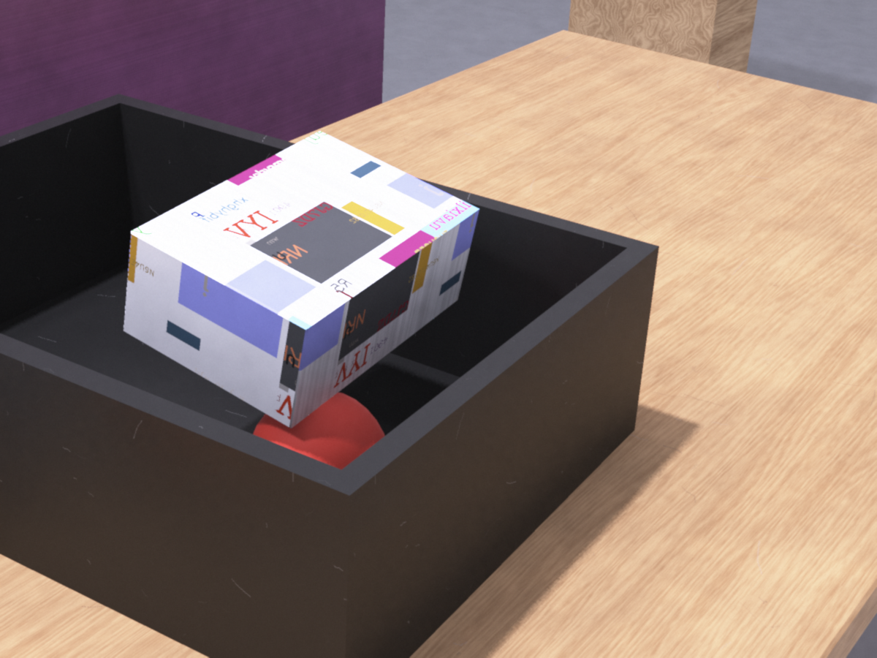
camera to the box @ (297,273) distance pls
(Unit: inches) Roughly is fine. Digits only. 28
Estimate the real-world distance between the spot at (381,135) and the box @ (297,273). (Unit: inches) Roughly is fine. Digits only. 23
What's the z-distance of the spot at (368,364) from the camera? (Unit: inches) Roughly is fine. Digits only. 29
